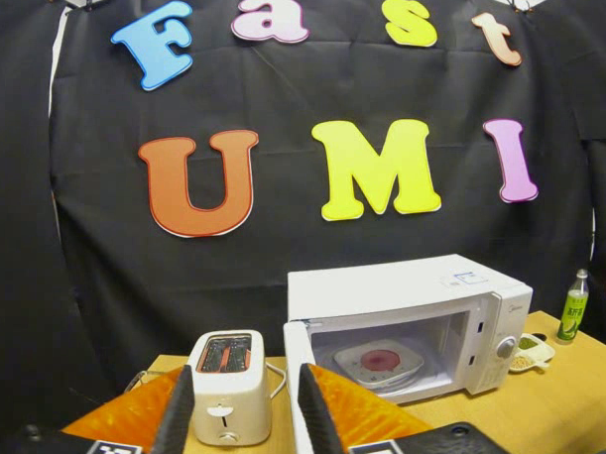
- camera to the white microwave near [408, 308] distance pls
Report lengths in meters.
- Estimated at 0.425 m.
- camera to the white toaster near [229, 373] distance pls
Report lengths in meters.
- Estimated at 0.400 m.
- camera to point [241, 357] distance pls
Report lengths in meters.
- Estimated at 0.452 m.
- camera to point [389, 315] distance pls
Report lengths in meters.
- Estimated at 0.423 m.
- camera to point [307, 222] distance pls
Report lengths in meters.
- Estimated at 0.802 m.
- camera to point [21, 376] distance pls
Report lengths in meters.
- Estimated at 0.463 m.
